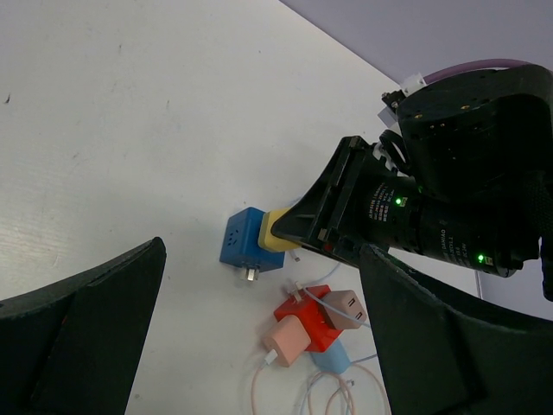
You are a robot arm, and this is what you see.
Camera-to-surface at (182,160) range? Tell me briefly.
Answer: 42.7 cm or so.
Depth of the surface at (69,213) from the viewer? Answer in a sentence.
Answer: The surface at (69,213) sits about 34.1 cm away.
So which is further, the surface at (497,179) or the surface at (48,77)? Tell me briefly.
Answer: Farther: the surface at (48,77)
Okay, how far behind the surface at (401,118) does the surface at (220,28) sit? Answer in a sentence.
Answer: I'd say 34.3 cm.
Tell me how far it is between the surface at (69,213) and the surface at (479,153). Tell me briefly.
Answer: Just about 35.8 cm.
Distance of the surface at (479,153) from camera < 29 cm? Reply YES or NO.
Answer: YES
